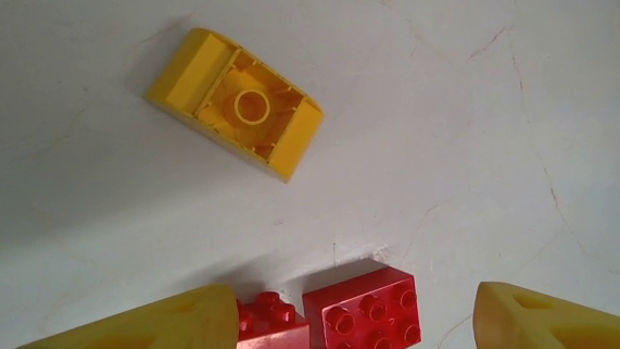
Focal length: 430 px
Give the vertical distance between the gripper's pointing direction and the red lego at <363, 320> in the hand-mounted camera view.
1. 7cm down 2. 7cm up
-> 1
Looking at the image, is the yellow lego at <215, 86> situated on the gripper's left or right?
1. right 2. left
-> 2
Distance the end effector must still advance to come level with the red lego at <363, 320>?
1. 2cm 2. 4cm 3. 6cm
-> 3
Along the gripper's pointing direction, would the yellow lego at <215, 86> lie beyond a 4.7cm advance?
1. Yes 2. No
-> 1
